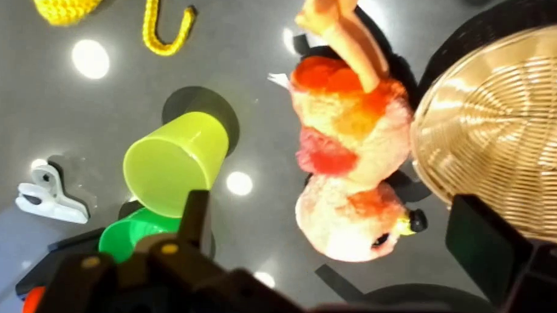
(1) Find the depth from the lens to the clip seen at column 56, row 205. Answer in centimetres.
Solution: 49.2 centimetres
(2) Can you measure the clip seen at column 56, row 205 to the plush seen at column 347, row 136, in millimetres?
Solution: 354 millimetres
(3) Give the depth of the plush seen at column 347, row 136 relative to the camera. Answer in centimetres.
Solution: 31.9 centimetres
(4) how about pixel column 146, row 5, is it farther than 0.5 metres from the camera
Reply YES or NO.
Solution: NO
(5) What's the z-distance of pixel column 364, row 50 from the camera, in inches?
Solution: 12.2 inches
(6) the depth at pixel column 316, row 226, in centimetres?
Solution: 35.8 centimetres
